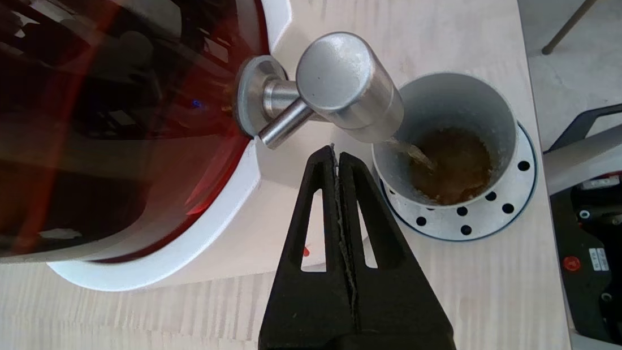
how far is the round perforated drip tray at <502, 216> from the point at <600, 51> in real life
Tell me briefly.
92.0 centimeters or so.

Where along the depth axis is the point at <260, 168>, counting from the camera? Tell me briefly.
Roughly 14.9 centimeters from the viewpoint.

Which of these two is further from the camera: the round perforated drip tray at <502, 216>, the point at <600, 51>? Answer in a sentence.
The point at <600, 51>, it's more distant.

How far does the point at <194, 298> sit from the point at <589, 18>? Tell me briefly.
Roughly 112.4 centimeters in a straight line.

At what distance from the camera does the point at <510, 280> appear? Tell me briefly.
About 31.6 centimeters from the camera.

Let me know whether the point at <229, 166> is farther from the camera than 20 centimeters.
no

Find the distance between the point at <454, 276> and the camera. Tell me briefly.
33.4 centimeters.

the depth at the point at <194, 298>? Tell me briefly.
44.2 centimeters.

